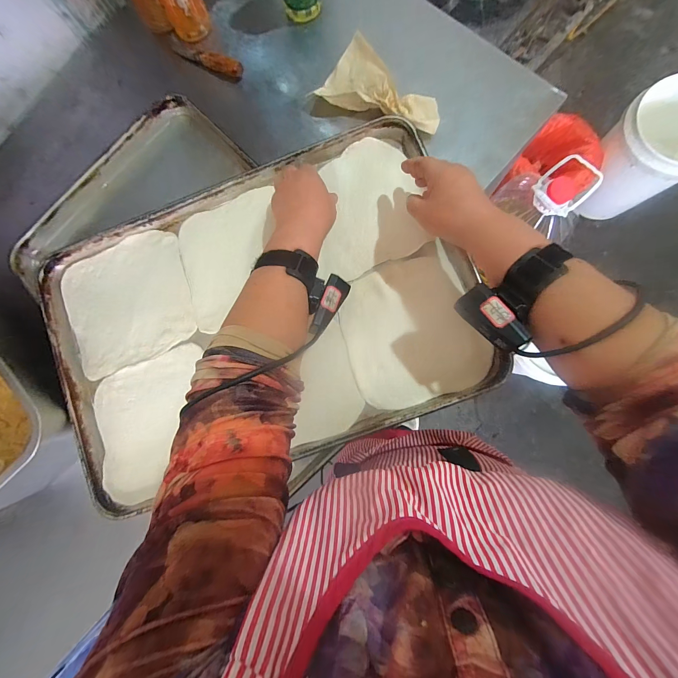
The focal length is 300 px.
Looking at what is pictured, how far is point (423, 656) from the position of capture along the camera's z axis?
0.146 metres

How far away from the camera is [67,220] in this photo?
0.514 metres

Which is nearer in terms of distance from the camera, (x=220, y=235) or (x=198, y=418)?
(x=198, y=418)

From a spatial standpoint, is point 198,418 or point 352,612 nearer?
point 352,612

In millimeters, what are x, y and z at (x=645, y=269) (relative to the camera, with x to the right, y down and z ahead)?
(1320, -298, 1270)

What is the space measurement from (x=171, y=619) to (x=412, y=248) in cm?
42.4

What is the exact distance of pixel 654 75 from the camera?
122.3 centimetres

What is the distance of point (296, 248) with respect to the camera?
12.42 inches

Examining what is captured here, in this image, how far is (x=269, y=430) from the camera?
24.1 centimetres

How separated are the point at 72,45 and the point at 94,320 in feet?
1.982

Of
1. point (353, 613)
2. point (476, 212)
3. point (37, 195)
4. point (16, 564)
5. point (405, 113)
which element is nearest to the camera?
point (353, 613)

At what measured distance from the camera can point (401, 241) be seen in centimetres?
41.9

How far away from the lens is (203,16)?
1.795ft

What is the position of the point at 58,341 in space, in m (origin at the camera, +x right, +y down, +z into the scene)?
(-0.421, 0.004, 0.442)

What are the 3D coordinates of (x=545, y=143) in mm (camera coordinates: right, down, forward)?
(749, -708, 1068)

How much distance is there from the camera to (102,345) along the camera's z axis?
45.2 cm

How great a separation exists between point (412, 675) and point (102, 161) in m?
0.712

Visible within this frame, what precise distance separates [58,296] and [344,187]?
0.474 meters

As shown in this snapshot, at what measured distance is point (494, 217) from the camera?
0.277 m

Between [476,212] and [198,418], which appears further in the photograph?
[476,212]

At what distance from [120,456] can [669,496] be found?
598 millimetres

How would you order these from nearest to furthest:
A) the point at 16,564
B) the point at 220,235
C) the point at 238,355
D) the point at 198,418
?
the point at 198,418 → the point at 238,355 → the point at 220,235 → the point at 16,564

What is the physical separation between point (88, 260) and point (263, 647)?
568 millimetres
